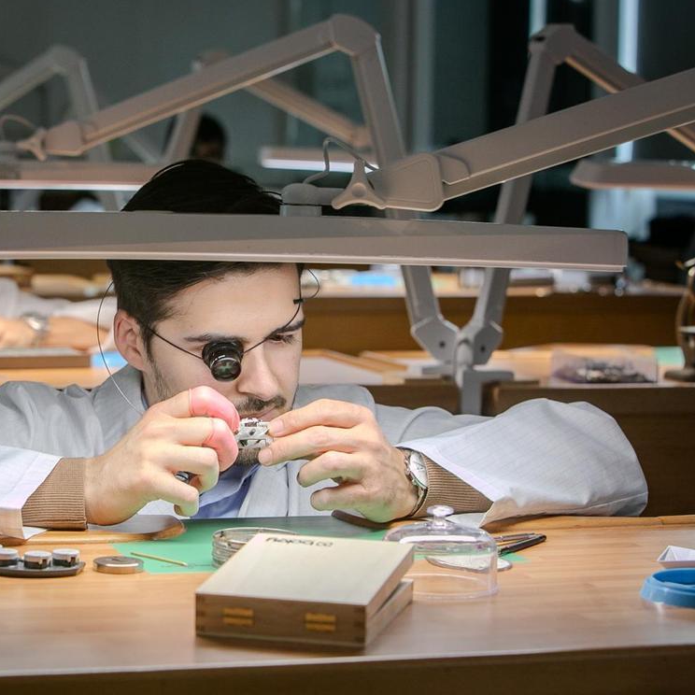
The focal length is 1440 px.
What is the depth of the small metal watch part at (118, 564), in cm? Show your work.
Edge pixels: (93, 564), (143, 564)
Real size ≈ 5.4 cm
Size in pixels = 143 − 93 = 50 px
Distance = focal length × real size ÷ size in pixels = 1440 × 5.4 ÷ 50 = 155.5 cm
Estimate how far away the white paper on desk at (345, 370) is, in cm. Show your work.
Edge pixels: (299, 374), (383, 375)
Real size ≈ 18.0 cm
Size in pixels = √((383 − 299)² + (375 − 374)²) = 84 px
Distance = focal length × real size ÷ size in pixels = 1440 × 18.0 ÷ 84 = 308.6 cm
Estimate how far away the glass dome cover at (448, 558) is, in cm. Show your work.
Edge pixels: (384, 539), (494, 539)
Real size ≈ 11.6 cm
Size in pixels = 494 − 384 = 110 px
Distance = focal length × real size ÷ size in pixels = 1440 × 11.6 ÷ 110 = 151.9 cm
